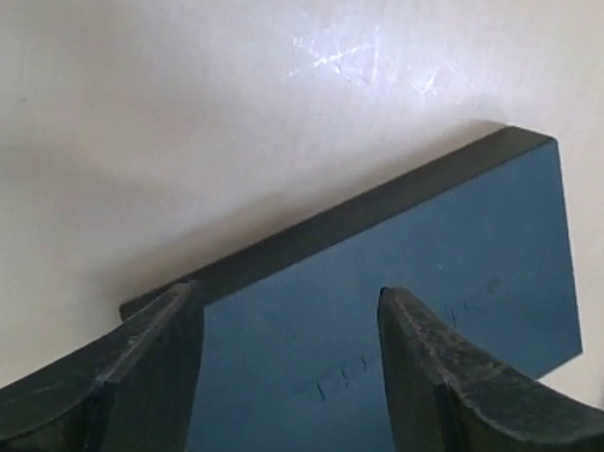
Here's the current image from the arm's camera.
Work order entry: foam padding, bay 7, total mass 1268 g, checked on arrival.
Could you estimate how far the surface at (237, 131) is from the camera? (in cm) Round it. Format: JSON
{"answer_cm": 20}

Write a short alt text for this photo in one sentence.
Two dark gripper fingers reach over a dark blue block lying on a pale, scuffed surface.

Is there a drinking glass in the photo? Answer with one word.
No

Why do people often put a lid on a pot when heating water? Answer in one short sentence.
A lid keeps heat in, so the water boils sooner.

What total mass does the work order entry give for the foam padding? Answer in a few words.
1268 g

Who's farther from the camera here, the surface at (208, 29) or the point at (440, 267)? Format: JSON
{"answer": "point at (440, 267)"}

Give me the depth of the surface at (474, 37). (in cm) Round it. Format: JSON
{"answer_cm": 22}

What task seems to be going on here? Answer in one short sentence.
The gripper seems to be lining up to pick up a block, or has just let go of it.

